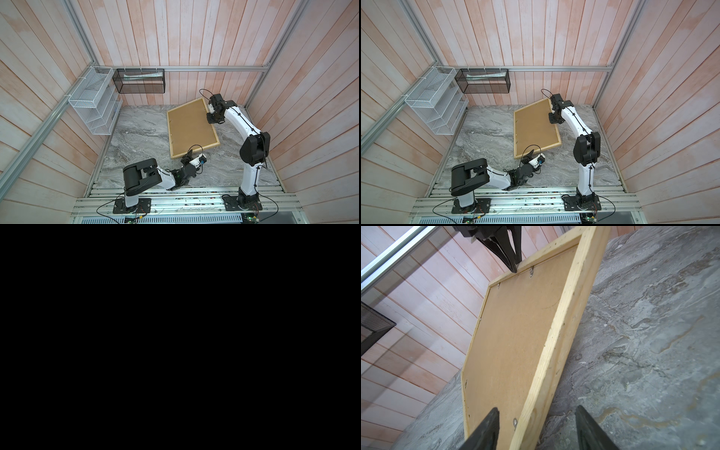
[request] The board located at x=516, y=334 left of the gripper?
a: Yes b: No
[reply] a
[request] Approach-axis distance from fingertips to the board located at x=516, y=334, please.
a: 2.5 in b: 4.4 in
[reply] b
